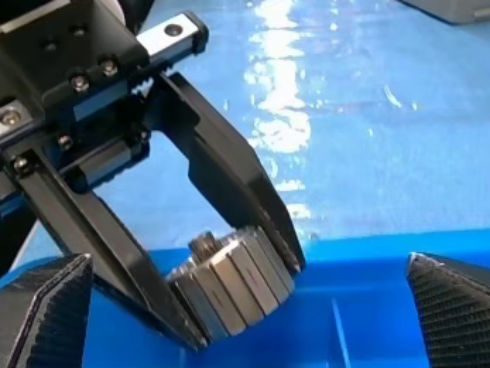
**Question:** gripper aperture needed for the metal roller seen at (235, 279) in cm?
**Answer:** 2.9 cm

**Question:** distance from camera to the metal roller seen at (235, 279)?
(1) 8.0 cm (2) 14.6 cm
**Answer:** (2)

